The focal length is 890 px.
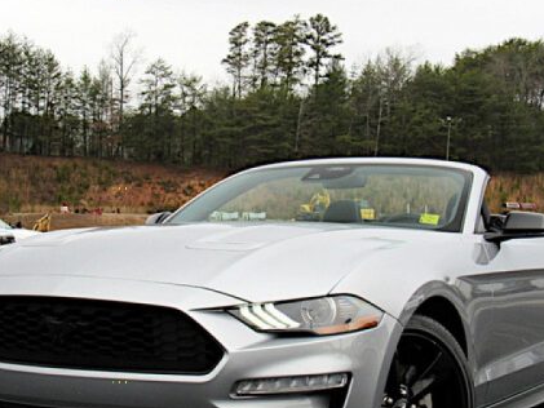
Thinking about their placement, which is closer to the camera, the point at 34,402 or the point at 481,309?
the point at 34,402

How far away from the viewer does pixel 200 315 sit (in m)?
2.90

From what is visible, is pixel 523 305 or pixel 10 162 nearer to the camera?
pixel 523 305

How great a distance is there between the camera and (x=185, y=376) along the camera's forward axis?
2.83 meters

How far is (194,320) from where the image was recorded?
9.46 ft

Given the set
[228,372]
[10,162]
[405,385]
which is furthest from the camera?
[10,162]

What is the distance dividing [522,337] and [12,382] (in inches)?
97.6

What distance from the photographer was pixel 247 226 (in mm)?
4018

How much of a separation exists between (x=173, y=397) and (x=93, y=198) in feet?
238

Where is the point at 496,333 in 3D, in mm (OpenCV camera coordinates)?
(1018, 588, 4032)

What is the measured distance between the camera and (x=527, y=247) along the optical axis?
461 centimetres

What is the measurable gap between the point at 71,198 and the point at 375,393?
234ft

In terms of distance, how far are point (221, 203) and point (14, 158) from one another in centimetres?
7480

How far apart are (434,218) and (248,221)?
0.92m

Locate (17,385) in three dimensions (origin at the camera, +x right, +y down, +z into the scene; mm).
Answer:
(-866, 617, 3013)

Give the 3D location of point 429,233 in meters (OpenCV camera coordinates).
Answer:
(0.69, 0.13, 3.94)

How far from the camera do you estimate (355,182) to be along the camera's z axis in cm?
464

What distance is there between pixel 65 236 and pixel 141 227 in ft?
1.13

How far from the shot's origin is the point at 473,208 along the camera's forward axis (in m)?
4.41

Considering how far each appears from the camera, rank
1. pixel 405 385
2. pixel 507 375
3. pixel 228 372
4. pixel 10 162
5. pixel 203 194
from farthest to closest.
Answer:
1. pixel 10 162
2. pixel 203 194
3. pixel 507 375
4. pixel 405 385
5. pixel 228 372

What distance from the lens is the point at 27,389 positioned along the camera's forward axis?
9.80ft

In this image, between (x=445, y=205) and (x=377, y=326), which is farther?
(x=445, y=205)

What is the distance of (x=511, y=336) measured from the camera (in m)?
4.19
